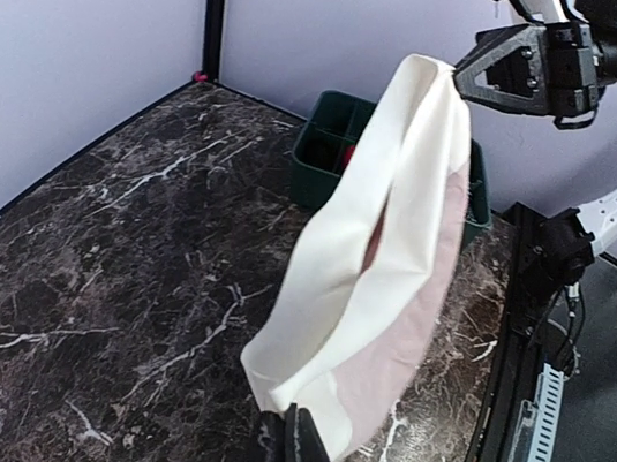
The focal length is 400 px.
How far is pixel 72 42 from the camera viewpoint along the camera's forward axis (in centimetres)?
47.7

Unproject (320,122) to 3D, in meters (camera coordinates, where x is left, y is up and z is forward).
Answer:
(-0.022, 0.189, 0.677)

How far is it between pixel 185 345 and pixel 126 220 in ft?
0.679

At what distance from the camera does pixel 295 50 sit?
752mm

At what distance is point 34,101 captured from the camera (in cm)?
46.5

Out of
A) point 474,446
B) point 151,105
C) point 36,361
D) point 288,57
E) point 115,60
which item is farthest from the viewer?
point 288,57

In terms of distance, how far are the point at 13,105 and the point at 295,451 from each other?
1.956ft

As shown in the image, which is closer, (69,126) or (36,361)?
(36,361)

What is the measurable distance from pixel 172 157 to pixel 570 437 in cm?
73.9

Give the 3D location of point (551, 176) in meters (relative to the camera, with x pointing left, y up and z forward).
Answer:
(-0.473, 0.099, 0.664)

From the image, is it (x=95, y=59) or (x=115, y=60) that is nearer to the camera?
(x=95, y=59)

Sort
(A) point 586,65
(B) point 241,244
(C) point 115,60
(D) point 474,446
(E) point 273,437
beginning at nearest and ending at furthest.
(E) point 273,437
(A) point 586,65
(D) point 474,446
(B) point 241,244
(C) point 115,60

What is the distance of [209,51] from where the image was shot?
80.6 cm

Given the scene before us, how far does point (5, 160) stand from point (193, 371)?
0.419 meters

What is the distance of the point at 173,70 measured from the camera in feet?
2.430

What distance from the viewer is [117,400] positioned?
357 mm

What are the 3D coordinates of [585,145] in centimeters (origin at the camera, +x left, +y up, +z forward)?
(-51.1, 14.9, 59.5)

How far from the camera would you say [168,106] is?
0.707 meters

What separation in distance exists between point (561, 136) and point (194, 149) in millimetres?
656

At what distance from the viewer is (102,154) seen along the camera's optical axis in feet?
1.928

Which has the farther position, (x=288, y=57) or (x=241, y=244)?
(x=288, y=57)

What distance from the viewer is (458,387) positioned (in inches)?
17.63

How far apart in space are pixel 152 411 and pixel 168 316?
0.117 metres
